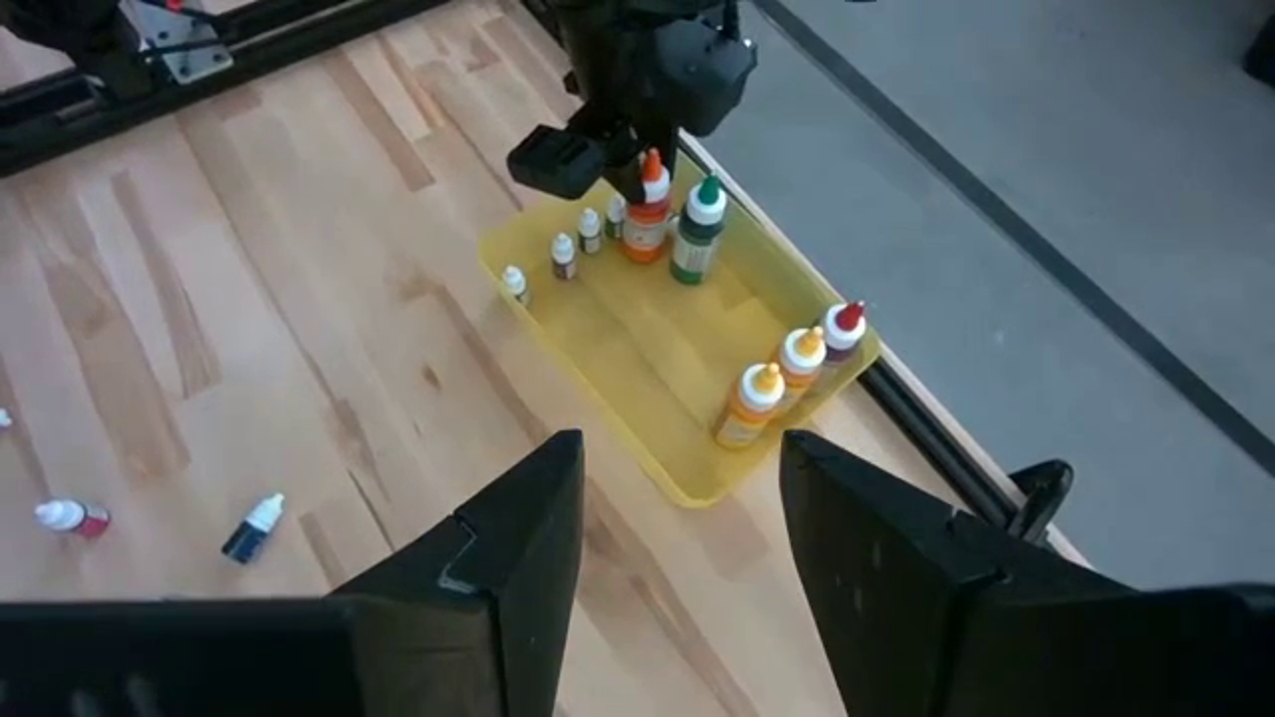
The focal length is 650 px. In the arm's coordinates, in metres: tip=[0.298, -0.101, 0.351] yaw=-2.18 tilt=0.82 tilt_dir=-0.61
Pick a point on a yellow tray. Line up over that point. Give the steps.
Yellow tray: pixel (658, 339)
Spot straight below the gripper: (646, 619)
Gap right in the picture ≈ 0.010 m
Gap up in the picture ≈ 0.209 m
Picture right, in the arm's axes = (cos(yaw), sin(yaw)) = (cos(-2.18), sin(-2.18)) = (-0.572, -0.820)
Picture up, in the arm's axes = (-sin(yaw), cos(yaw)) = (0.820, -0.572)
Move = gap right · picture right + gap up · picture up = 0.010 · (-0.572, -0.820) + 0.209 · (0.820, -0.572) = (0.166, -0.128) m
Target = tip + move = (0.298, -0.101) + (0.166, -0.128) = (0.464, -0.229) m
Distance to move = √(0.166² + (-0.128)²) = 0.210 m
Lined up already (within 0.02 m)? 0.210 ≥ 0.02, so no
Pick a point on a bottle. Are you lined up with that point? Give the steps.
Bottle: pixel (702, 222)
Spot straight below the gripper: (646, 619)
Gap right in the picture ≈ 0.040 m
Gap up in the picture ≈ 0.262 m
Picture right, in the arm's axes = (cos(yaw), sin(yaw)) = (cos(-2.18), sin(-2.18)) = (-0.572, -0.820)
Picture up, in the arm's axes = (-sin(yaw), cos(yaw)) = (0.820, -0.572)
Move = gap right · picture right + gap up · picture up = 0.040 · (-0.572, -0.820) + 0.262 · (0.820, -0.572) = (0.192, -0.183) m
Target = tip + move = (0.298, -0.101) + (0.192, -0.183) = (0.490, -0.284) m
Distance to move = √(0.192² + (-0.183)²) = 0.265 m
Lined up (within 0.02 m)? 0.265 ≥ 0.02, so no
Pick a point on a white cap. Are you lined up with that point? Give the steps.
White cap: pixel (564, 247)
Spot straight below the gripper: (646, 619)
Gap right in the picture ≈ -0.063 m
Gap up in the picture ≈ 0.267 m
Picture right, in the arm's axes = (cos(yaw), sin(yaw)) = (cos(-2.18), sin(-2.18)) = (-0.572, -0.820)
Picture up, in the arm's axes = (-sin(yaw), cos(yaw)) = (0.820, -0.572)
Move = gap right · picture right + gap up · picture up = -0.063 · (-0.572, -0.820) + 0.267 · (0.820, -0.572) = (0.255, -0.101) m
Target = tip + move = (0.298, -0.101) + (0.255, -0.101) = (0.553, -0.202) m
Distance to move = √(0.255² + (-0.101)²) = 0.274 m
Lined up (within 0.02 m)? 0.274 ≥ 0.02, so no
